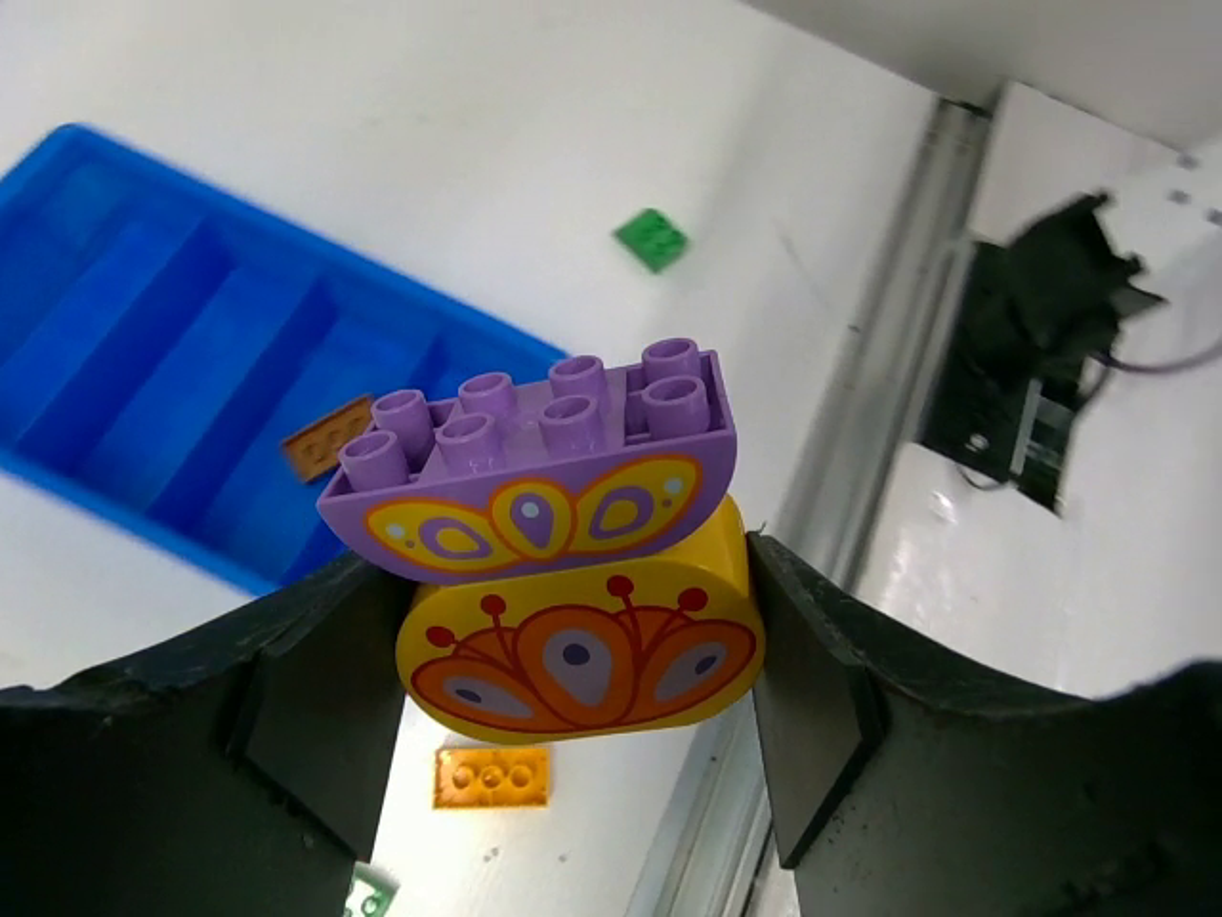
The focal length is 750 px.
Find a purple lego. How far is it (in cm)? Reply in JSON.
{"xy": [587, 467], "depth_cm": 10.8}
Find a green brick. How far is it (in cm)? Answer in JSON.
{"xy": [652, 237], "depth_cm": 55.6}
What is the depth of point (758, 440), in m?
0.531
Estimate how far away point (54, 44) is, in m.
0.562
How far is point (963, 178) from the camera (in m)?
0.649
